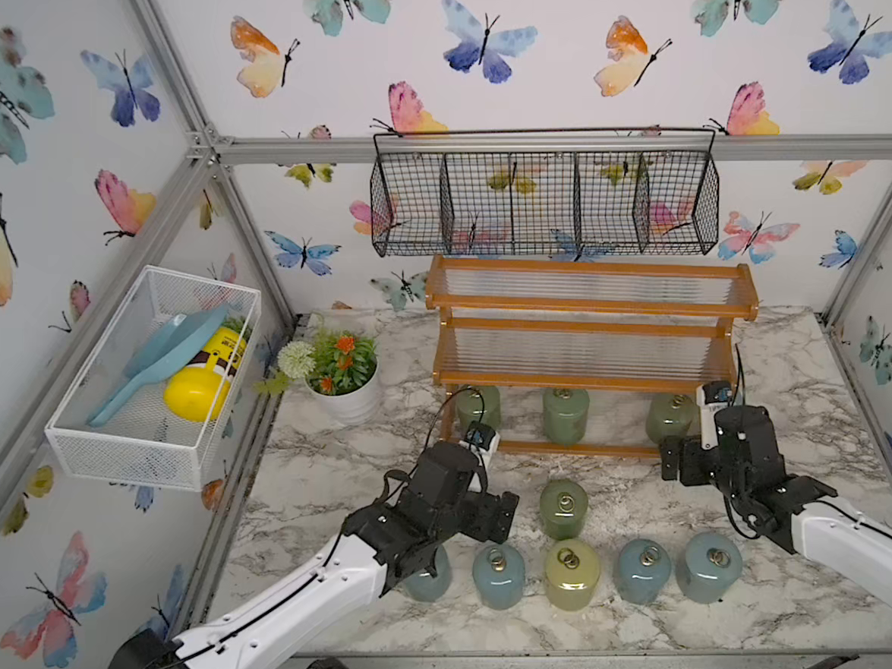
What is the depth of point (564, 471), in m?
1.001
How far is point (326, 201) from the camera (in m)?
1.041
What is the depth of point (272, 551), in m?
0.915
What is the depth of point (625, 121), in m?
0.932
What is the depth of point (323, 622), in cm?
51.2
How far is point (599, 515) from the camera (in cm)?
95.0
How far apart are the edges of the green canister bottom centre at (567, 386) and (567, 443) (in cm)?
10.9
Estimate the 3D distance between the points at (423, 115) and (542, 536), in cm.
71.3
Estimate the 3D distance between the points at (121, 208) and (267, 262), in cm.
34.0
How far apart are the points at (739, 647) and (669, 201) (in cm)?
72.4
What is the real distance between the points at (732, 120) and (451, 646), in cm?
93.4
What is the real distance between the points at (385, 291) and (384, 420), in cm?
30.1
